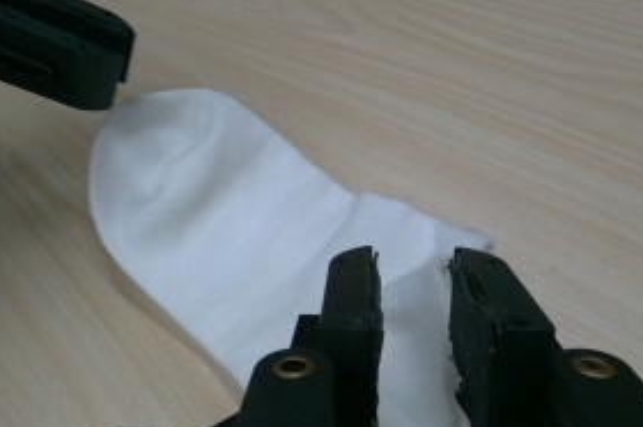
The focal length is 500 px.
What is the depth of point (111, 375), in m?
0.174
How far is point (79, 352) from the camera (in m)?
0.182
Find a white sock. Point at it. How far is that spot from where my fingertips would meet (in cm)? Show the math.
Where the fingertips would meet: at (408, 285), depth ≈ 11.2 cm
White sock: at (226, 219), depth ≈ 19.3 cm
Forward = object depth - fingertip depth = 19.3 - 11.2 = 8.1 cm
Right of the fingertips ≈ -6.4 cm
Down from the fingertips ≈ -2.1 cm
Total distance = √(forward² + right² + down²) = √(8.1² + (-6.4)² + (-2.1)²) = 10.5 cm
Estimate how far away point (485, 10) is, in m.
0.263
